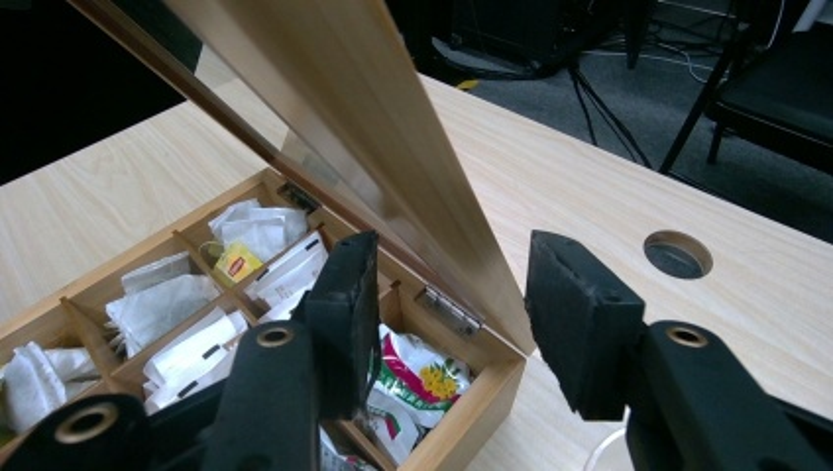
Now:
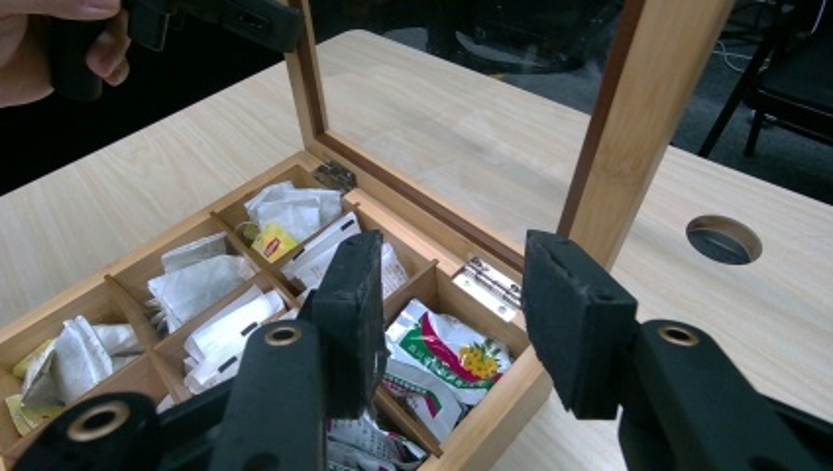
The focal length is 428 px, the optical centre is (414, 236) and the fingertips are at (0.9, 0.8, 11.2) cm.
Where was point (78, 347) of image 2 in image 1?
[29, 375]
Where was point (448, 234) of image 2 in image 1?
[410, 255]
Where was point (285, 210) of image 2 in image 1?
[250, 229]
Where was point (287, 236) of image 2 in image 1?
[252, 255]
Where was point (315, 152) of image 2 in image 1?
[282, 168]
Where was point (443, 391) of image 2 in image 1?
[401, 413]
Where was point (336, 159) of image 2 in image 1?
[303, 177]
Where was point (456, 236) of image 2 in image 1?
[418, 257]
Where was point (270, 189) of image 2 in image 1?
[235, 207]
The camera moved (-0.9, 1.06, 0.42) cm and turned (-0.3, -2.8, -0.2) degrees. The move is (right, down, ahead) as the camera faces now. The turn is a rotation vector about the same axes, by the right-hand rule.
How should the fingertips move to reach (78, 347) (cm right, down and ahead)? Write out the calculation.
Same point in image 1: (29, 375)
Lens distortion: small
With the camera's turn undone = (29, 375) rotated by (0.3, 2.8, 0.2) degrees = (65, 366)
Parallax in y = 366 - 347 = 19 px
Pixels from centre = 366 - 236 = 130 px
Depth = (focal length * move down - pixels from centre * move ahead) / parallax = (428 * 1.06 - 130 * 0.42) / 19 = (453.68 - 54.6) / 19 = 399.08 / 19 = 21.0 cm
Right of the camera: about -16.7 cm
Down from the camera: about 5.5 cm
Offset = (right, down, depth) - fingertips = (-16.7, 5.5, 21.0) - (0.9, 0.8, 11.2) = (-17.6, 4.7, 9.8) cm
If I closed now, would that point be between the fingertips? no
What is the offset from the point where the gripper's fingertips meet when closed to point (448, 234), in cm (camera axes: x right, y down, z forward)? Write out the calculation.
Same point in image 1: (410, 255)
Lens distortion: small
With the camera's turn undone = (410, 255) rotated by (0.3, 2.8, 0.2) degrees = (431, 253)
Parallax in y = 253 - 234 = 19 px
Pixels from centre = 253 - 236 = 17 px
Depth = (focal length * move down - pixels from centre * move ahead) / parallax = (428 * 1.06 - 17 * 0.42) / 19 = (453.68 - 7.14) / 19 = 446.54 / 19 = 23.5 cm
Right of the camera = (x - centre x) * depth / focal length = (448 - 414) * 23.5 / 428 = 1.9 cm
Down from the camera = (y - centre y) * depth / focal length = (234 - 236) * 23.5 / 428 = -0.1 cm
Offset = (right, down, depth) - fingertips = (1.9, -0.1, 23.5) - (0.9, 0.8, 11.2) = (1.0, -0.9, 12.3) cm
If I closed now, would that point be between the fingertips? no
